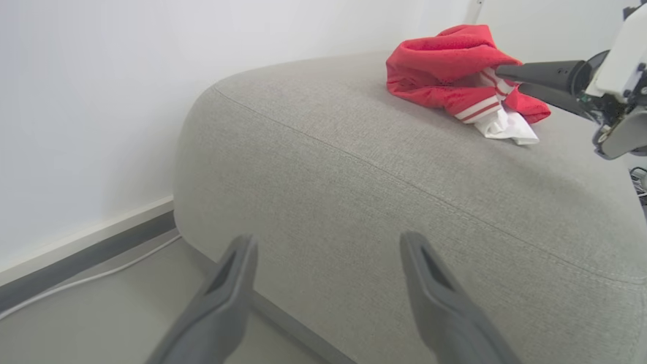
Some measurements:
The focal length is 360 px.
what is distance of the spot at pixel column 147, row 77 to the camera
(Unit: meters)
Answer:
0.54 meters
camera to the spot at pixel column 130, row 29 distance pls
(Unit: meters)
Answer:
0.49 meters
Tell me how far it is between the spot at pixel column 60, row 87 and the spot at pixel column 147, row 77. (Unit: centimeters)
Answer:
12 centimeters
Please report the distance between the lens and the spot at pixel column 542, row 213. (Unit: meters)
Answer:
0.30 meters
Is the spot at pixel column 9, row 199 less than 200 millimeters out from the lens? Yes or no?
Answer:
no
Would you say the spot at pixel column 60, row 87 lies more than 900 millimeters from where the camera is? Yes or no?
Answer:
no
